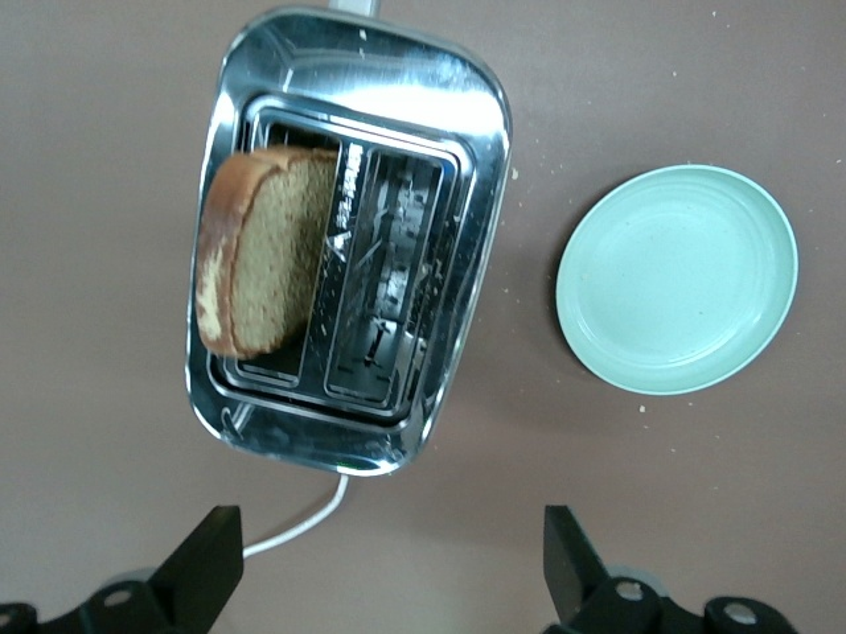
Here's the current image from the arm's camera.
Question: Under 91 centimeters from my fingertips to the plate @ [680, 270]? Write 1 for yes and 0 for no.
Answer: 1

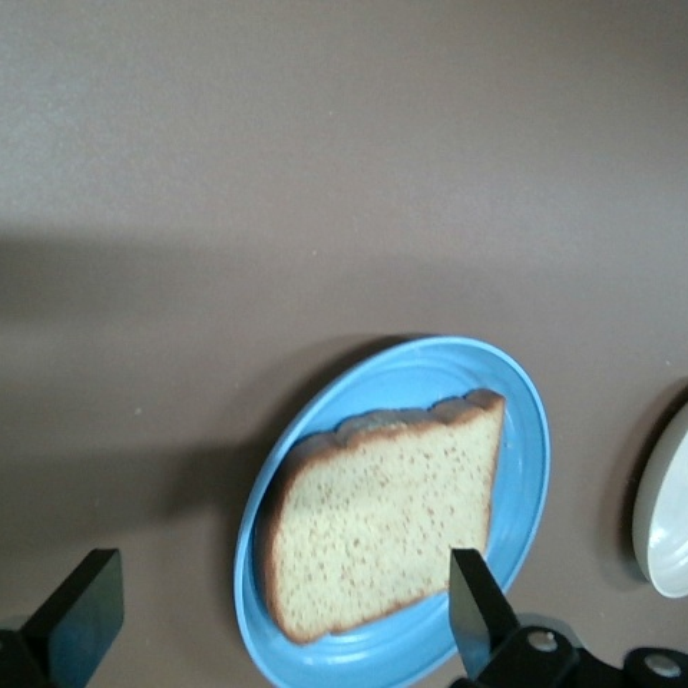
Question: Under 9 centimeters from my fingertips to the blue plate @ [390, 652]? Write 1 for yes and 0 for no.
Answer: 0

